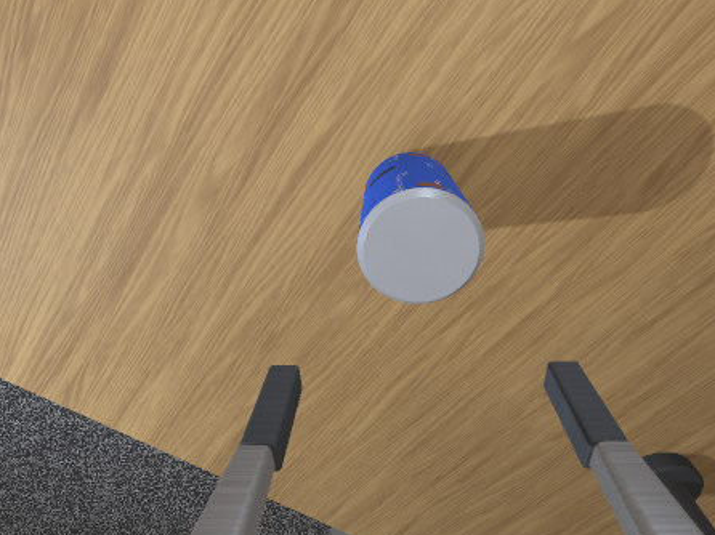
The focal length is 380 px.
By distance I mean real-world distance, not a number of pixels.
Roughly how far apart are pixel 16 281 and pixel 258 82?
11.65 inches

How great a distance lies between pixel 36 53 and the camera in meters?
0.282

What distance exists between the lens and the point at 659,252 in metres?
0.321

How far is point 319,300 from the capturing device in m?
0.365

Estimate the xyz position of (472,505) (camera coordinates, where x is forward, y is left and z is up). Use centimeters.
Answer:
(49.6, -14.9, -30.2)

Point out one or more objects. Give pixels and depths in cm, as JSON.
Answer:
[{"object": "can", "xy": [417, 231], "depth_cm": 21.0}]

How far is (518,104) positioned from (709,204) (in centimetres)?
18.9

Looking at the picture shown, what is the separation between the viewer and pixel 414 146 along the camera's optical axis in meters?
0.294

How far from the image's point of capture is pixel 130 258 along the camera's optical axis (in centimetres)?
35.6

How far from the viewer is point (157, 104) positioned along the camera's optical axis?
0.961 ft

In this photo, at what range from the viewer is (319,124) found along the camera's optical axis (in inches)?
11.46

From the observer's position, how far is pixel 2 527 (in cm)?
203.8

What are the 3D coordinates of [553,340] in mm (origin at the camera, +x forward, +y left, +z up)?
(371, -196, -71)
